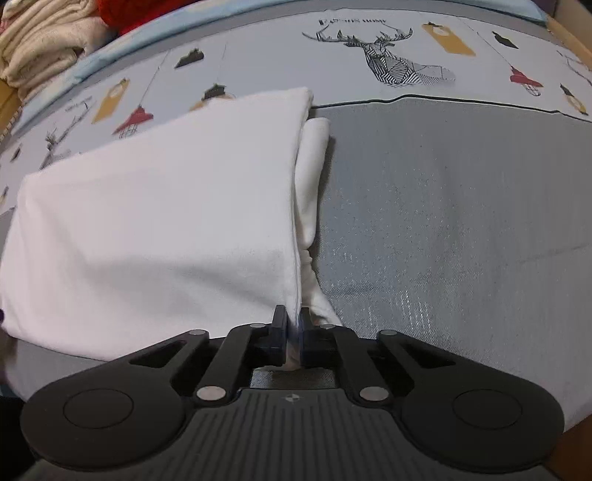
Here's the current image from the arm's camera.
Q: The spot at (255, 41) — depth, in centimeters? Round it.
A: about 36 centimeters
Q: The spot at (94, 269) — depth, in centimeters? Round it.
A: about 19 centimeters
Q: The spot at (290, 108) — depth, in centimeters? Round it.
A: about 22 centimeters
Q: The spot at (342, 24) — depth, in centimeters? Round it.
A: about 35 centimeters
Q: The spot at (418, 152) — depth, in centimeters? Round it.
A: about 23 centimeters
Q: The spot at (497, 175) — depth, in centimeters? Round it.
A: about 21 centimeters
